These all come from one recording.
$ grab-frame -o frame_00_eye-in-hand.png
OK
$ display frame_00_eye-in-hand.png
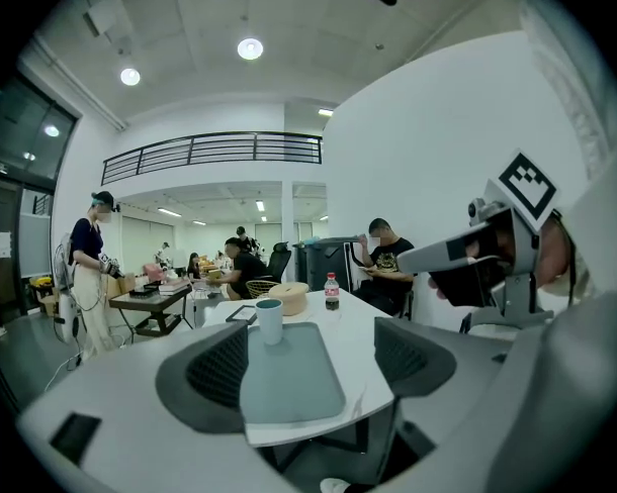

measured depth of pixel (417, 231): 3.9 feet.
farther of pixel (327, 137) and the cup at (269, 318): Pixel (327, 137).
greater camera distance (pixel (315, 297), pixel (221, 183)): Pixel (221, 183).
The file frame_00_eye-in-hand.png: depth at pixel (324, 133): 9.9 feet.
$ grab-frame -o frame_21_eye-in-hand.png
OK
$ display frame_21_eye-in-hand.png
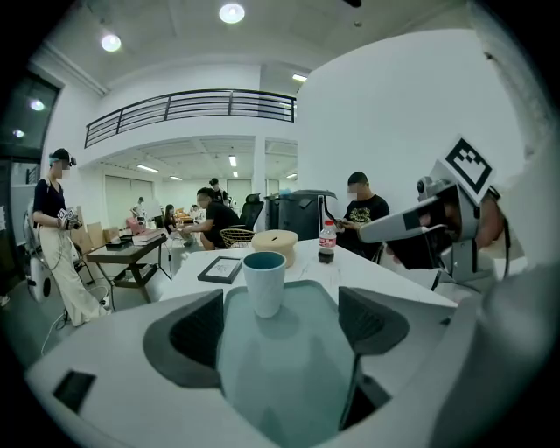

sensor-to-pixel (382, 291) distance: 0.9 feet.
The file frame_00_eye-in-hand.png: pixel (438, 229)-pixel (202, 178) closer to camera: Pixel (438, 229).
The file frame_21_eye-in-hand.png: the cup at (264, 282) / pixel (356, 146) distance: 5.8 feet.
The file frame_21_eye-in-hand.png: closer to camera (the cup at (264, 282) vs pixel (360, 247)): The cup at (264, 282).
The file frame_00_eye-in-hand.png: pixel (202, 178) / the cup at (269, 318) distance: 11.3 feet.
